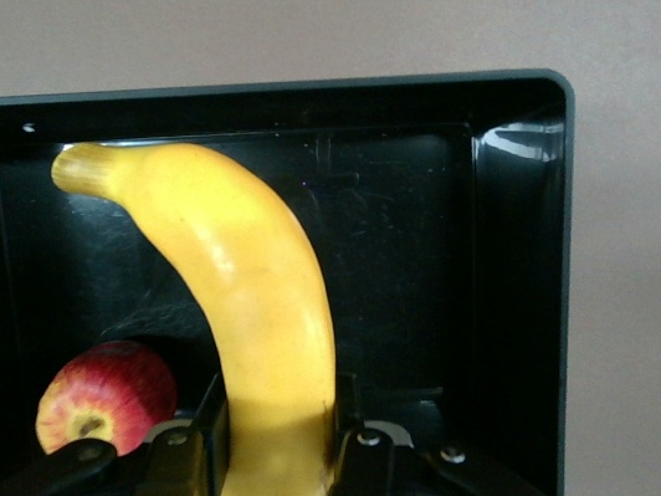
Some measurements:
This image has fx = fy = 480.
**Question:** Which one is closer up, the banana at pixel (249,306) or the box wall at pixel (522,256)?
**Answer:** the banana

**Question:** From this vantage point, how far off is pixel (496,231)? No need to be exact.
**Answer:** around 28 centimeters

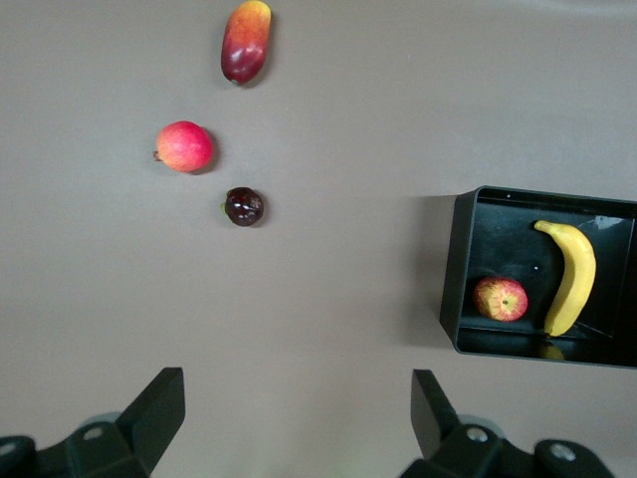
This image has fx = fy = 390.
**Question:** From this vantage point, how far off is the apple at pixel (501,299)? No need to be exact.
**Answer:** around 58 centimeters

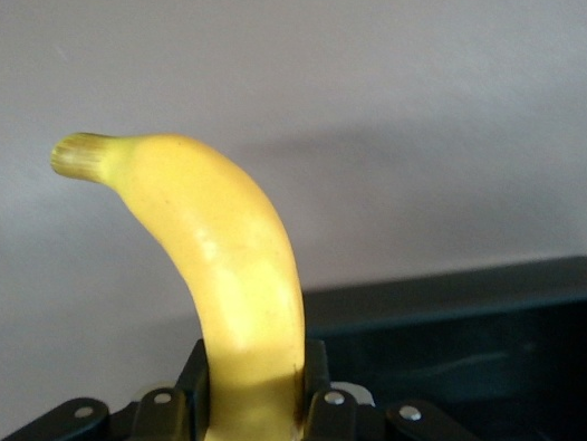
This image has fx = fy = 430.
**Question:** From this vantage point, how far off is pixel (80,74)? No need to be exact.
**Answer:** around 32 centimeters

